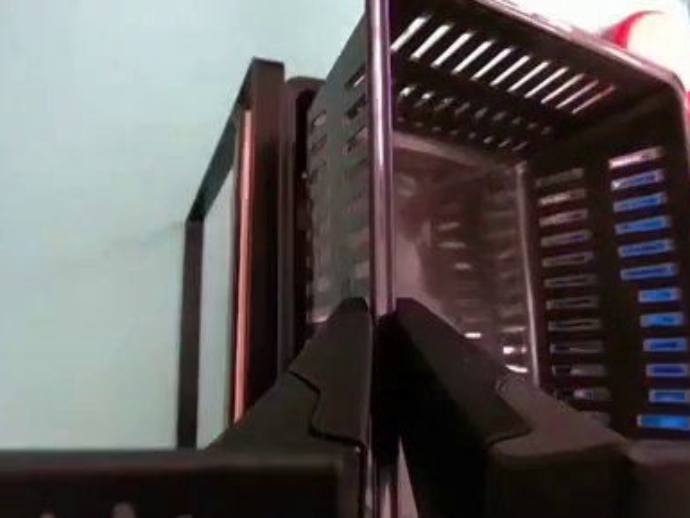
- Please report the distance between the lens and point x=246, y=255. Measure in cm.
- 16.6 cm
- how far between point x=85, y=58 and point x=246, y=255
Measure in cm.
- 25.4 cm
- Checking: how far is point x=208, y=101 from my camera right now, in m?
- 0.370 m
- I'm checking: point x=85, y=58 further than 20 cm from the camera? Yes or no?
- yes
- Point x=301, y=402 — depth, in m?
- 0.068 m
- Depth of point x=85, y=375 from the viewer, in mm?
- 307 mm
